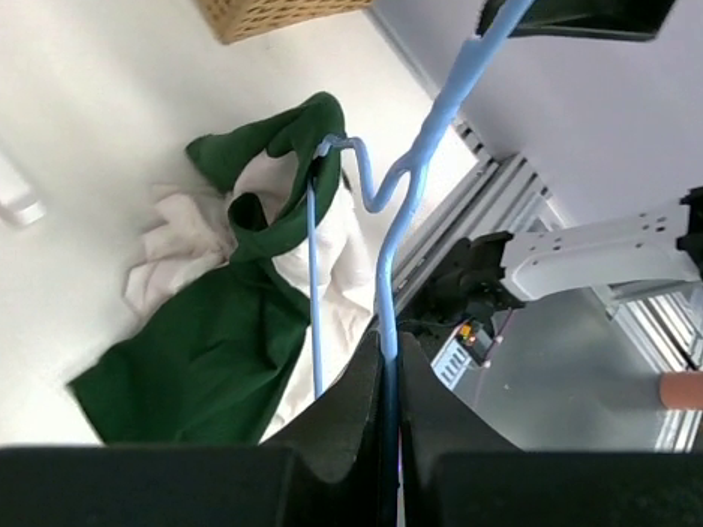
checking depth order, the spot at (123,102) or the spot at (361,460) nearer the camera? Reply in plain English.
In the depth comparison of the spot at (123,102) and the spot at (361,460), the closer one is the spot at (361,460).

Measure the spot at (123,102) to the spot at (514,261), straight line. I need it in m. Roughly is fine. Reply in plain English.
The distance separating the spot at (123,102) and the spot at (514,261) is roughly 0.44 meters.

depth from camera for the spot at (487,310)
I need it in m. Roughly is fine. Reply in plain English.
Along the camera's viewing axis, the spot at (487,310) is 0.65 meters out.

